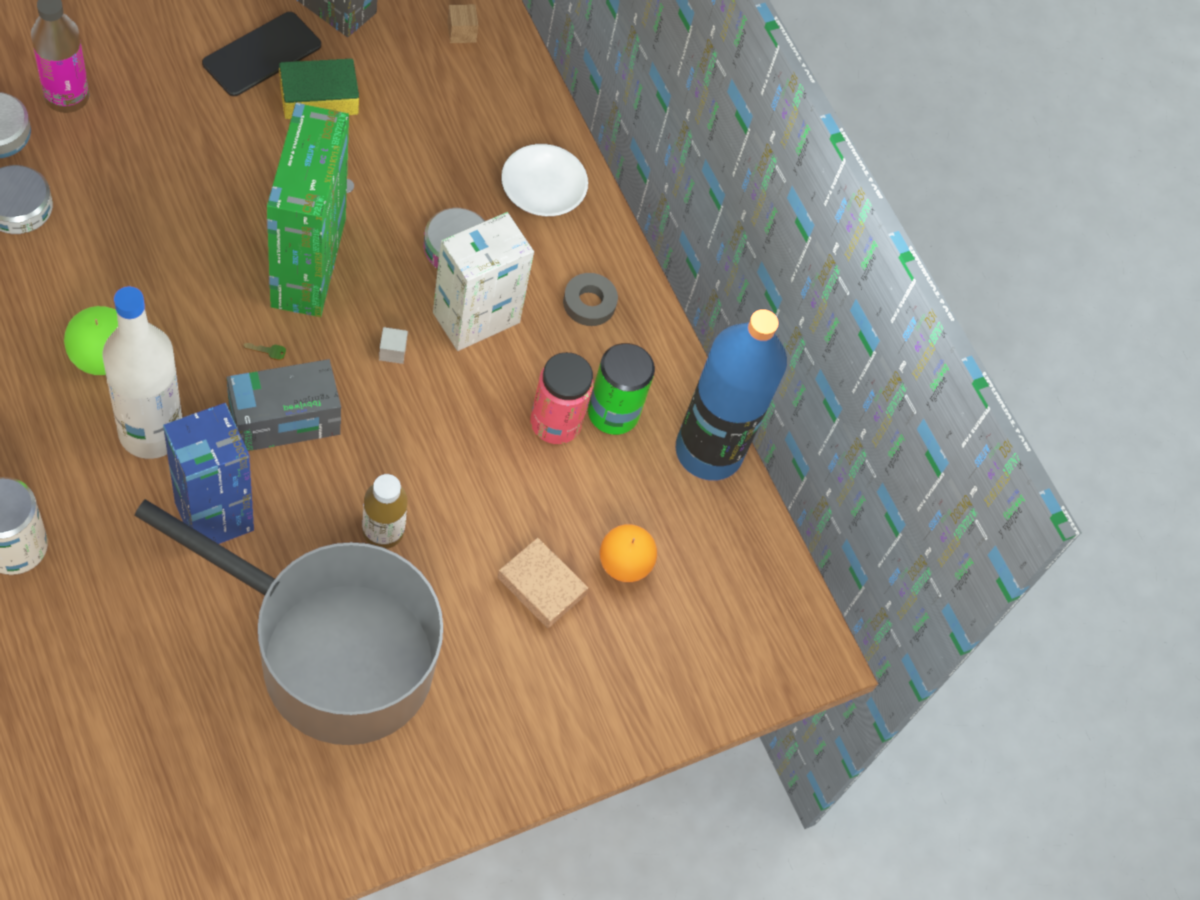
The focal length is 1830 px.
Camera distance of point 330,163 (feet)? 7.0
Camera distance of the box at 285,404 (feet)? 7.0
Camera distance of the can at 620,388 (feet)? 7.1
Camera distance of the jar at 562,398 (feet)? 7.1
Camera distance of point 340,630 (feet)? 6.9
